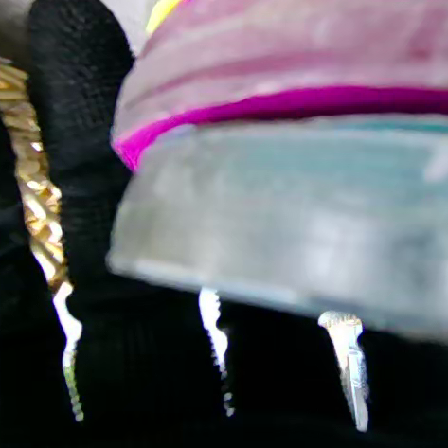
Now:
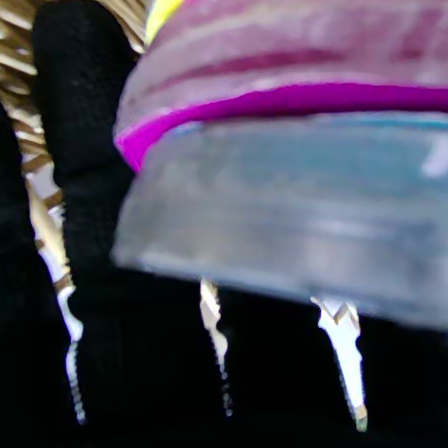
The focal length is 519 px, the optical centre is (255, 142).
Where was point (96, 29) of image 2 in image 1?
on the gripper
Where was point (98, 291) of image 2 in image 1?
on the gripper
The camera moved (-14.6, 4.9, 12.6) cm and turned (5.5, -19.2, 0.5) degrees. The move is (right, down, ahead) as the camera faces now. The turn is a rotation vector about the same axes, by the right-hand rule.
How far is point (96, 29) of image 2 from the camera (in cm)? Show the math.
Match in image 1: it moves with the camera, so can't triangulate
Depth ≈ 9.1 cm
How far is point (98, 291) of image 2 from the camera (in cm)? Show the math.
Match in image 1: it moves with the camera, so can't triangulate
Depth ≈ 9.2 cm
